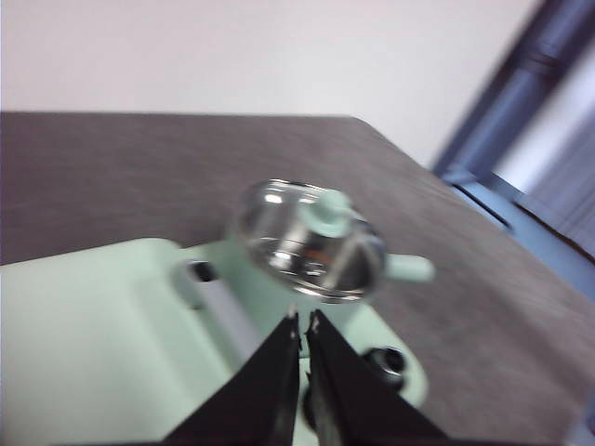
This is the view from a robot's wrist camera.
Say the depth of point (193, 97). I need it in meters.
around 0.792 m

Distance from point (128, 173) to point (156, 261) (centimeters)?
around 27.6 cm

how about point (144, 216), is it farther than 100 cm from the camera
no

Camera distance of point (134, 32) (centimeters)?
around 64.3 cm

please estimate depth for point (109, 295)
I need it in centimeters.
around 33.7 cm

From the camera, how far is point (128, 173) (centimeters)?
around 60.6 cm

